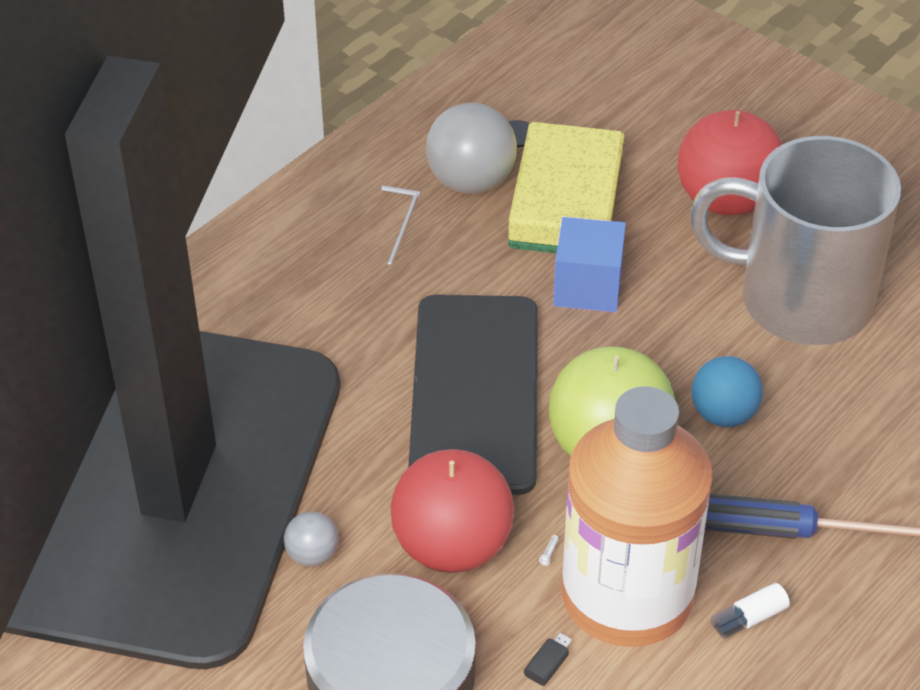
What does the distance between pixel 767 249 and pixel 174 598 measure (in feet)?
1.268

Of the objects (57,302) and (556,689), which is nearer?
(57,302)

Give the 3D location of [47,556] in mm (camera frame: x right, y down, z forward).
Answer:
(-218, 112, 1028)

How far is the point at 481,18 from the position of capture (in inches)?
106.05

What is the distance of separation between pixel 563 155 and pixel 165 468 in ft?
1.155

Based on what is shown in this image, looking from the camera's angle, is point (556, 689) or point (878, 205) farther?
point (878, 205)

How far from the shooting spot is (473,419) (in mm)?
1094

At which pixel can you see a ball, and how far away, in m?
(727, 391), 1.072 m

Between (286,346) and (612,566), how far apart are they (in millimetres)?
270

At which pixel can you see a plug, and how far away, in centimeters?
(750, 610), 100.0 centimeters

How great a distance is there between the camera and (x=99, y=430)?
1086mm

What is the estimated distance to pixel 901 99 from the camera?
2576 mm

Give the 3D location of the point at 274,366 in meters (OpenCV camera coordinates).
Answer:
(-0.107, 0.013, 1.119)

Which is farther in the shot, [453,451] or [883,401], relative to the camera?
[883,401]

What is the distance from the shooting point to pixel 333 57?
8.651 feet

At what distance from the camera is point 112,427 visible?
3.569ft

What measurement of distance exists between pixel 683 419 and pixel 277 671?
276 mm

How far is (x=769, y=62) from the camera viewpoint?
4.326 feet

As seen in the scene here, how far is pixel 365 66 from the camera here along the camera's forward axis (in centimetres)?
262.5
